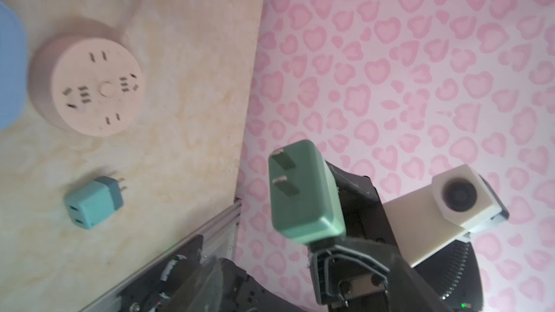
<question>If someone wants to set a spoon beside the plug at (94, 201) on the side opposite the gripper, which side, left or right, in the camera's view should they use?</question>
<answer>left</answer>
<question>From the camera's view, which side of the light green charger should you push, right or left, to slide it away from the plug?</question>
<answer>left</answer>
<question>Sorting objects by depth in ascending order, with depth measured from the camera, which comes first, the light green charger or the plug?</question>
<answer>the light green charger</answer>
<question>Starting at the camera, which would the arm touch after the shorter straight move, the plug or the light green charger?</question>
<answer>the light green charger</answer>
